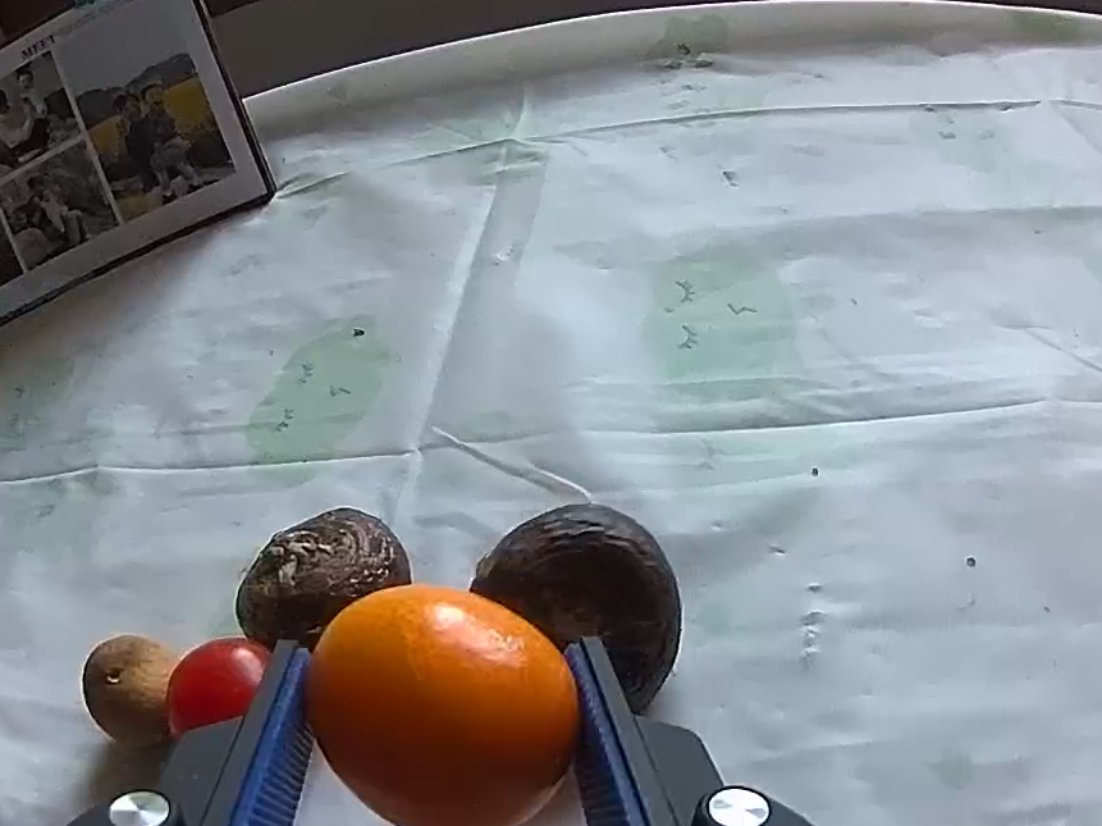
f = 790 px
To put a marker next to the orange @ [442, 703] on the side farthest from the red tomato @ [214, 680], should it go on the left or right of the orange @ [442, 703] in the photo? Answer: right
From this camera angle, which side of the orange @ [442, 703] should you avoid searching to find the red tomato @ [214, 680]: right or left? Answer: right
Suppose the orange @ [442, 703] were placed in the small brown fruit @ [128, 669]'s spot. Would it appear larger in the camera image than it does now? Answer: no
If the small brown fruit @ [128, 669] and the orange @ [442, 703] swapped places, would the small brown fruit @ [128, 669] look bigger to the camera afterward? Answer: yes
